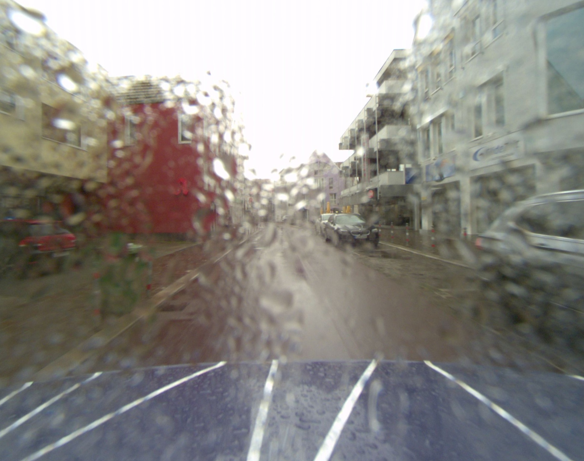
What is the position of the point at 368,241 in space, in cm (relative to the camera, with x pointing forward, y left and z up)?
(1258, -314, -44)

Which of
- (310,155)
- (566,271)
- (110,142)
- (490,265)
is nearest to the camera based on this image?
(566,271)

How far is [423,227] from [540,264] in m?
16.1

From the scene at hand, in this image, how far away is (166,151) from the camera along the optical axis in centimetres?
1694

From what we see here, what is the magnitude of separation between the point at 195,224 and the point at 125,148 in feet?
20.8

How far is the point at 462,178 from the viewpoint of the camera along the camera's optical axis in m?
14.0

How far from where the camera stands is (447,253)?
10.8 metres

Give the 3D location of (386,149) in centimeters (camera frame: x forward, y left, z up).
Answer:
(2236, -702, 613)

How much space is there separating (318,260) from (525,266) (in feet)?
23.1

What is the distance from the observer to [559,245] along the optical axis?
3162 millimetres

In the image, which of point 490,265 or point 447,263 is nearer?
point 490,265

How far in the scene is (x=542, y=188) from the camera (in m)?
9.88

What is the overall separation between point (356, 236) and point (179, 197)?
10.6 m

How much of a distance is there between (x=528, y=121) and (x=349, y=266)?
8.01 meters

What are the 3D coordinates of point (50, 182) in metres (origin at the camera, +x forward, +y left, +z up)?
(16.92, 14.63, 2.90)

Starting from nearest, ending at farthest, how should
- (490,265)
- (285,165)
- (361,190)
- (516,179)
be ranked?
(490,265), (516,179), (361,190), (285,165)

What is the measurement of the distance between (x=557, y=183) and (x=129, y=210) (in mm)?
19540

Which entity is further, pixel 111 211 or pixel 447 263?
pixel 111 211

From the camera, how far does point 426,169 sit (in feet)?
58.0

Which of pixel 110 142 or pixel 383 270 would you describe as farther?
pixel 110 142

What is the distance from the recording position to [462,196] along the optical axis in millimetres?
14032

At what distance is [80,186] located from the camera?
16.9 meters

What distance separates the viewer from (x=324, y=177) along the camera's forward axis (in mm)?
55912
